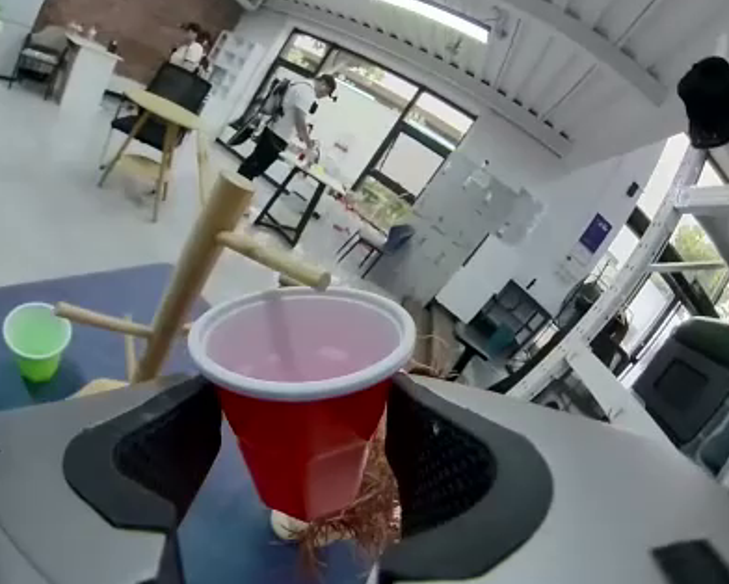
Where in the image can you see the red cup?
<298, 408>
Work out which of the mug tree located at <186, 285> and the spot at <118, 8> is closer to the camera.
the mug tree located at <186, 285>
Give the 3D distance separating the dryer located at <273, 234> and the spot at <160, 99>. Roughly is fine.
This photo doesn't show any dryer.
